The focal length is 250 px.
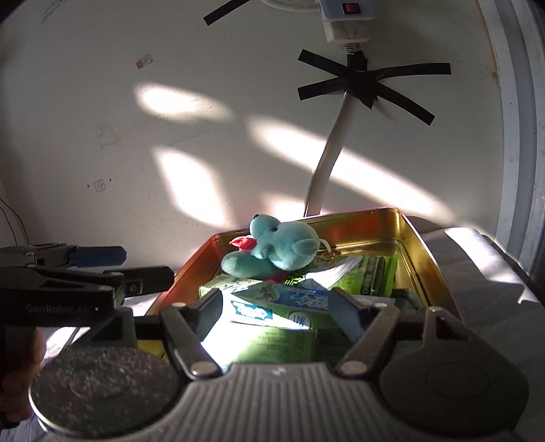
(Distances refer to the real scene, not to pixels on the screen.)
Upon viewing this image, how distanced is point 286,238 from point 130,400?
0.231 m

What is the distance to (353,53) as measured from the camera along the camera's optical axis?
0.253 meters

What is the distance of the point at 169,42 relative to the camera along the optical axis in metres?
0.274

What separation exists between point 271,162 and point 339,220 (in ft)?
0.424

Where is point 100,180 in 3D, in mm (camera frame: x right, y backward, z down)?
(-351, -403, -107)

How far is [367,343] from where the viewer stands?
67 millimetres

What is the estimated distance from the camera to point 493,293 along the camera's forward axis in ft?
0.705

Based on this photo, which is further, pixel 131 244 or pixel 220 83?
pixel 131 244

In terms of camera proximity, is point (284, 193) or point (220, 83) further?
point (284, 193)

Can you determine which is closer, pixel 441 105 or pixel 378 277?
pixel 378 277

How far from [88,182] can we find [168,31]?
335mm

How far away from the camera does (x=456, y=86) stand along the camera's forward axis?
25.3 cm

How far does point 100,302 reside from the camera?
0.100 metres

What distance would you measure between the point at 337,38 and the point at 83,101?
17.74 inches

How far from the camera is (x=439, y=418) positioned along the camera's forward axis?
0.034 meters

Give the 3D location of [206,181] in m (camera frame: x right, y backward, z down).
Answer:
(-0.114, -0.382, -0.083)

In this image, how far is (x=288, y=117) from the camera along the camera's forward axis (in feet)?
1.051
